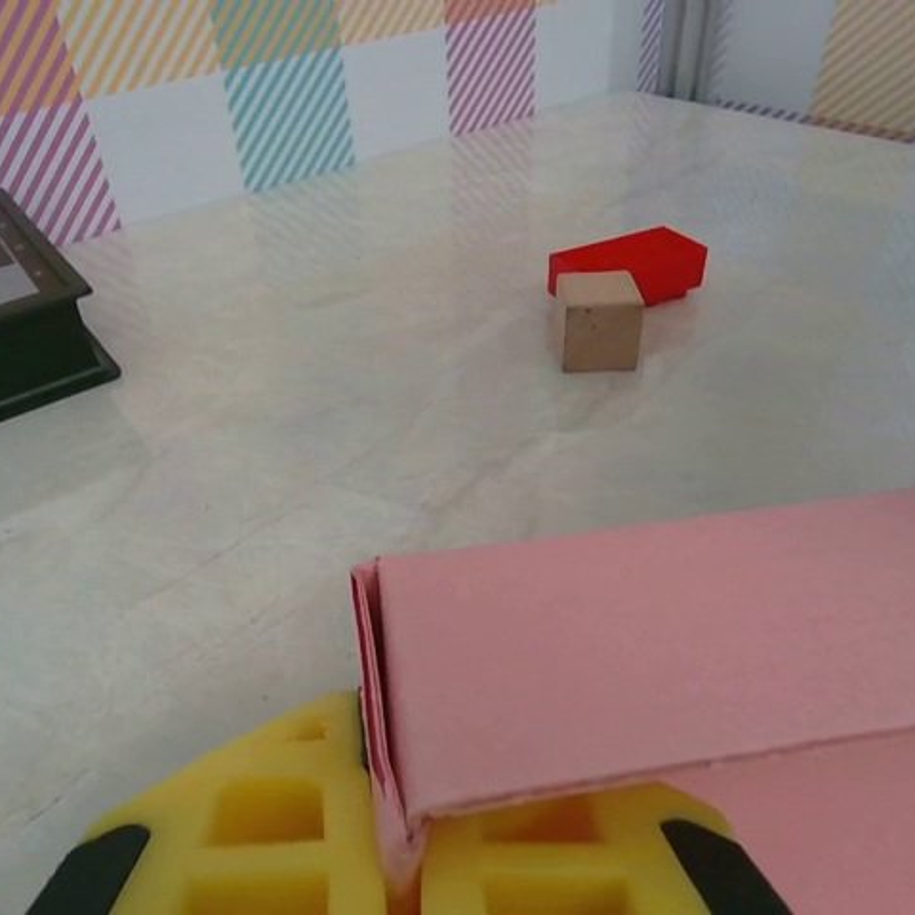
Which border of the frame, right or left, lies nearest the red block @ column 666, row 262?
right

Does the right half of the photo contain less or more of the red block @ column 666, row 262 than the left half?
more

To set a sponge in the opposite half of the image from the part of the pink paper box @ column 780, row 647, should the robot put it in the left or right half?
left

